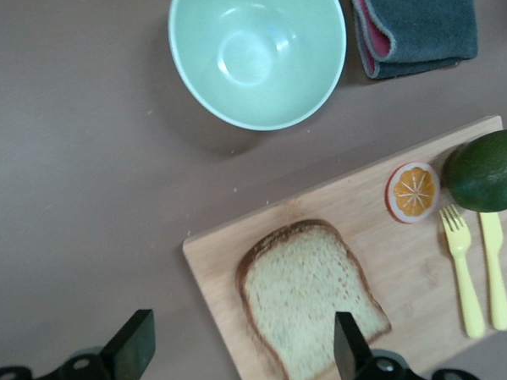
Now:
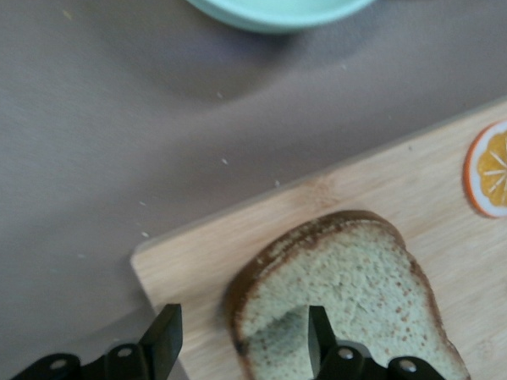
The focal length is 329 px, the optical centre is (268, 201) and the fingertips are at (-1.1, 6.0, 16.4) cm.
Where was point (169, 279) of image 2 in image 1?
[204, 259]
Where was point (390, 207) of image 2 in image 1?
[337, 217]
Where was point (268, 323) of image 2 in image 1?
[260, 285]
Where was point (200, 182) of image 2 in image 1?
[221, 202]
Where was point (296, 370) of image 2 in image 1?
[277, 313]
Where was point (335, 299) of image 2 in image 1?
[300, 271]
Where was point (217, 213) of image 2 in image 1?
[231, 221]
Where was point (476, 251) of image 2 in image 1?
[397, 245]
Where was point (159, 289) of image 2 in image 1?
[198, 264]
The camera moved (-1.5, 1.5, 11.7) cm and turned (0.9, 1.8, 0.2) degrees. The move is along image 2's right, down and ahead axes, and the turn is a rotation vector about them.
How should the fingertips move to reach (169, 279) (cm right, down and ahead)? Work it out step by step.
Same point in image 1: (204, 259)
Lens distortion: small
Corrected for the turn = (204, 259) rotated by (-0.9, -1.8, -0.2) degrees = (193, 265)
Shift in x = 193 - 169 = 24 px
Pixels from centre = 193 - 268 = -75 px
Depth = (focal length * move right - pixels from centre * move ahead) / shift = (329 * (-1.5) - (-75) * 11.7) / 24 = (-493.5 - (-877.5)) / 24 = 384 / 24 = 16.0 cm
Right of the camera = (x - centre x) * depth / focal length = (169 - 268) * 16.0 / 329 = -4.8 cm
Down from the camera = (y - centre y) * depth / focal length = (279 - 201) * 16.0 / 329 = 3.8 cm
Offset = (right, down, depth) - fingertips = (-4.8, 3.8, 16.0) - (-1.1, 6.0, 16.4) = (-3.7, -2.2, -0.4) cm
Would closing now pinch that exact spot? no
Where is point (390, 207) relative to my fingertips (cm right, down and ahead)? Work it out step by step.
Same point in image 1: (337, 217)
Lens distortion: small
Corrected for the turn = (337, 217) rotated by (-0.9, -1.8, -0.2) degrees = (326, 222)
Shift in x = 326 - 390 = -64 px
Pixels from centre = 326 - 268 = 58 px
Depth = (focal length * move right - pixels from centre * move ahead) / shift = (329 * (-1.5) - 58 * 11.7) / (-64) = (-493.5 - 678.6) / (-64) = -1172.1 / (-64) = 18.3 cm
Right of the camera = (x - centre x) * depth / focal length = (390 - 268) * 18.3 / 329 = 6.8 cm
Down from the camera = (y - centre y) * depth / focal length = (207 - 201) * 18.3 / 329 = 0.3 cm
Offset = (right, down, depth) - fingertips = (6.8, 0.3, 18.3) - (-1.1, 6.0, 16.4) = (7.9, -5.7, 1.9) cm
Would closing now pinch that exact spot? no
